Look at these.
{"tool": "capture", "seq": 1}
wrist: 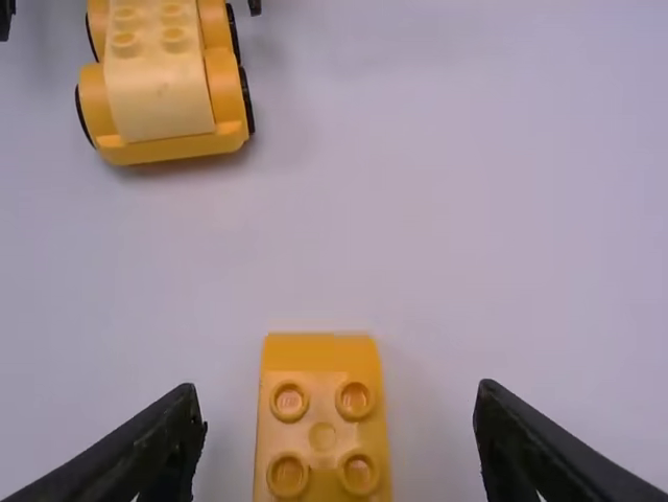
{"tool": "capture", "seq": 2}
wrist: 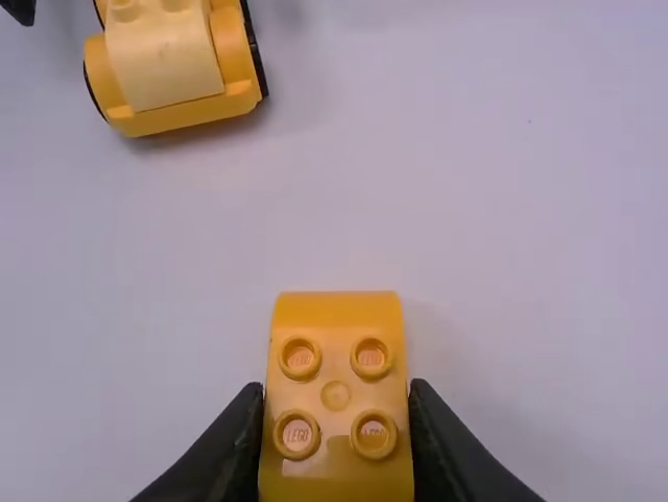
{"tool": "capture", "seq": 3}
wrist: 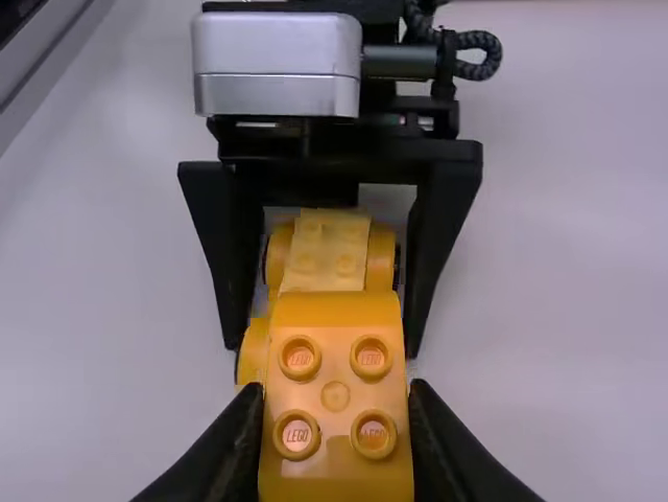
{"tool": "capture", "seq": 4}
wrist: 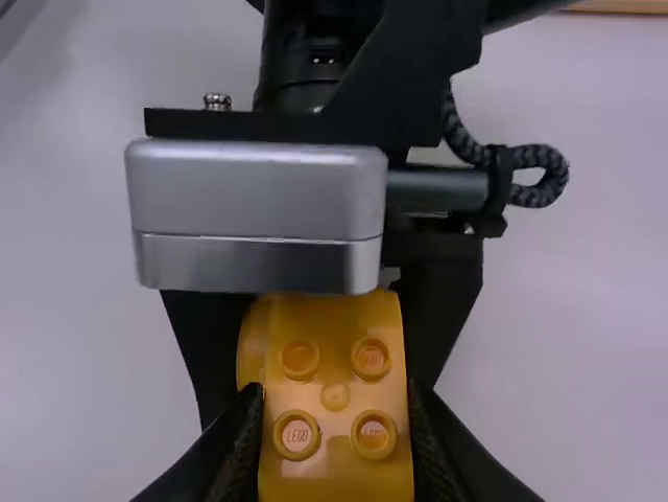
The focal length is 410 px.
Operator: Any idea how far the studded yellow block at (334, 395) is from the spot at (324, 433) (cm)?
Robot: 0.8 centimetres.
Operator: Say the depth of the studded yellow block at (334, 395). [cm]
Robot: 8.8 centimetres.
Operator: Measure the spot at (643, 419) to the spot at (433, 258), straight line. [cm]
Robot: 12.5 centimetres.
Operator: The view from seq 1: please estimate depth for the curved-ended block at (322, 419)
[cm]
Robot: 9.6 centimetres.
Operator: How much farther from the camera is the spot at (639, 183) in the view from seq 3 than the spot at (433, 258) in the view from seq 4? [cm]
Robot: 11.4 centimetres.
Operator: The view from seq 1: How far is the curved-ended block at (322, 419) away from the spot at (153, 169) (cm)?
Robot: 12.1 centimetres.
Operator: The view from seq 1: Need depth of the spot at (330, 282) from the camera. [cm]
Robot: 14.2 centimetres.
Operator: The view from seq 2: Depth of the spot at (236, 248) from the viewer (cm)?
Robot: 13.4 centimetres.
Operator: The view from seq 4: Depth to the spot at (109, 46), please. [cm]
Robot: 29.6 centimetres.
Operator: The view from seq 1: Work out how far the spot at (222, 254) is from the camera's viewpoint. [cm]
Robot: 14.5 centimetres.
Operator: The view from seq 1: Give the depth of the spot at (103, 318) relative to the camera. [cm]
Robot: 13.0 centimetres.
